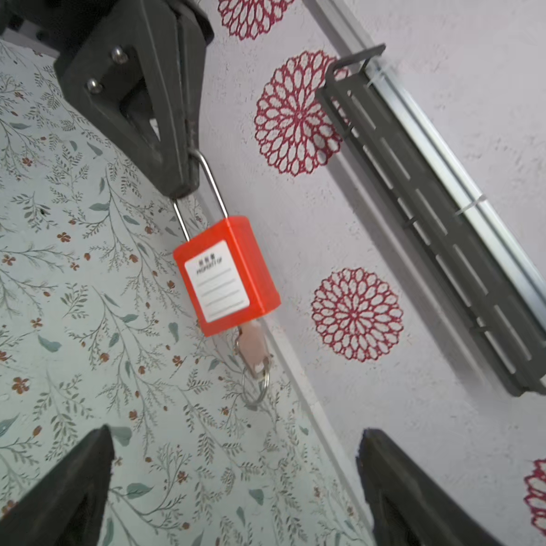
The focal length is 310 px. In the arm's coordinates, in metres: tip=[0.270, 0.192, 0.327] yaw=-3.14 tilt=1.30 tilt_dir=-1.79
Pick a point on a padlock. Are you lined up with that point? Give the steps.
Padlock: at (226, 277)
Spot straight below the gripper: (8, 538)
Offset right in the picture ≈ -0.002 m
Offset up in the picture ≈ 0.067 m
Picture right, in the arm's axes = (cos(yaw), sin(yaw)) = (cos(-3.14), sin(-3.14)) = (-1.000, -0.002)
Picture up, in the arm's axes = (-sin(yaw), cos(yaw)) = (0.002, -1.000)
Move = offset right * picture right + offset up * picture up = -0.002 * (-1.000, -0.002) + 0.067 * (0.002, -1.000) = (0.002, -0.067) m
Target = tip + move = (0.270, 0.192) + (0.002, -0.067) = (0.272, 0.125) m
Length of the move = sqrt(0.002^2 + (-0.067)^2) = 0.067 m
Lined up (within 0.02 m)? 0.067 >= 0.02, so no
